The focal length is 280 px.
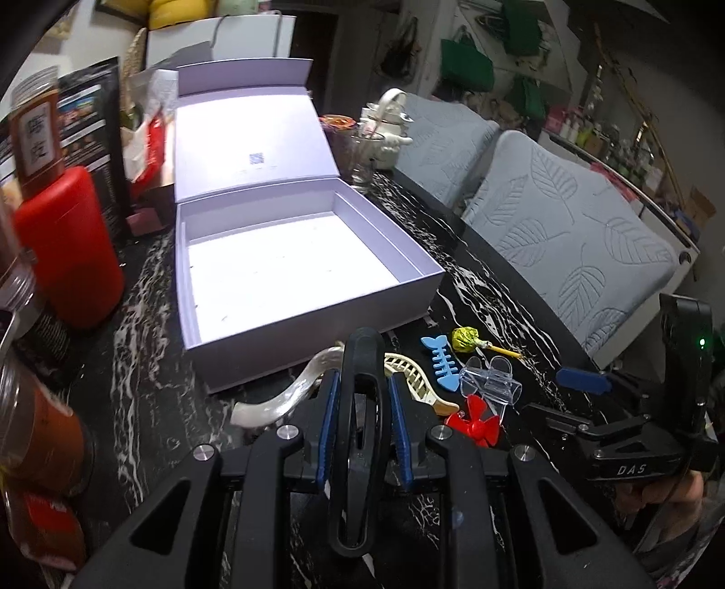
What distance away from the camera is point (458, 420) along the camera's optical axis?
176mm

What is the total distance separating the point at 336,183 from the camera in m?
0.363

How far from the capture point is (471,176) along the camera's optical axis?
662 mm

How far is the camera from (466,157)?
0.642 meters

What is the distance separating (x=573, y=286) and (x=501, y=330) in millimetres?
255

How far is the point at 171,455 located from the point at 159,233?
12.03 inches

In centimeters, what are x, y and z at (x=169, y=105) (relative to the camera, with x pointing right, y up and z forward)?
(-30.5, 32.0, 27.4)

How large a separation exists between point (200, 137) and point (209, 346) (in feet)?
1.009

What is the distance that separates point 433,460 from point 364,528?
0.130 ft

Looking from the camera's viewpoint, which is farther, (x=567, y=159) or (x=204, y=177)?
(x=567, y=159)

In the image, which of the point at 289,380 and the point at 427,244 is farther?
the point at 427,244

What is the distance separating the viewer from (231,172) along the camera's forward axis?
0.960 feet

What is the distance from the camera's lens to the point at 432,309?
291 mm

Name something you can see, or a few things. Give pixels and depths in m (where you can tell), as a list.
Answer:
- blue fishbone clip (441,364): 0.233 m
- clear clip (487,381)
- black marble table (476,272): 0.359 m
- open lavender box (289,253): 0.311 m
- black hair clip (360,435): 0.106 m
- cream hair clip (417,381): 0.208 m

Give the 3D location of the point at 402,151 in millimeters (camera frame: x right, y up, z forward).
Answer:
(139, 521, 821)

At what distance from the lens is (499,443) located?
7.62 inches

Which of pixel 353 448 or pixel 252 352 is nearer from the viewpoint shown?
pixel 353 448

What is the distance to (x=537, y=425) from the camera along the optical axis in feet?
0.682
